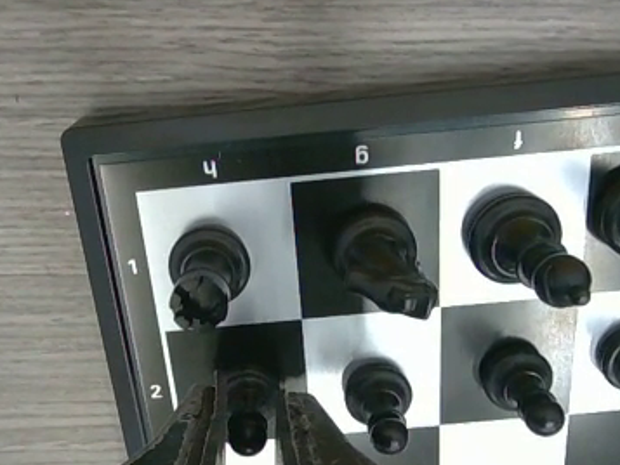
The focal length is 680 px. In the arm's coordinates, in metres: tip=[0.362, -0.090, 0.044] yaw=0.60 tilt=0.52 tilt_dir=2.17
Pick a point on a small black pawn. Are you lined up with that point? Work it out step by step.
Small black pawn: pixel (516, 377)
Where the gripper would land: (253, 393)
Offset right in the image ≈ 0.058 m
Offset up in the image ≈ 0.005 m
Image right, in the arm's axes = (cos(yaw), sin(yaw)) = (cos(0.60), sin(0.60)) = (0.825, 0.565)
Image up, in the arm's axes = (-sin(yaw), cos(yaw)) = (-0.565, 0.825)
Move = offset right * image right + offset up * image up = 0.058 * (0.825, 0.565) + 0.005 * (-0.565, 0.825) = (0.045, 0.037) m
New position = tip + move = (0.362, -0.090) + (0.045, 0.037) = (0.407, -0.053) m
Length of the move = sqrt(0.045^2 + 0.037^2) = 0.058 m
Lined up (within 0.02 m)? 0.058 >= 0.02, so no
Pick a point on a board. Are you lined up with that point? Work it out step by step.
Board: pixel (270, 174)
Where the gripper would land: (253, 393)
Offset right in the image ≈ 0.003 m
Offset up in the image ≈ 0.047 m
Image right, in the arm's axes = (cos(yaw), sin(yaw)) = (cos(0.60), sin(0.60)) = (0.825, 0.565)
Image up, in the arm's axes = (-sin(yaw), cos(yaw)) = (-0.565, 0.825)
Move = offset right * image right + offset up * image up = 0.003 * (0.825, 0.565) + 0.047 * (-0.565, 0.825) = (-0.024, 0.040) m
New position = tip + move = (0.362, -0.090) + (-0.024, 0.040) = (0.338, -0.050) m
Length of the move = sqrt((-0.024)^2 + 0.040^2) = 0.047 m
Lined up (within 0.02 m)? 0.047 >= 0.02, so no
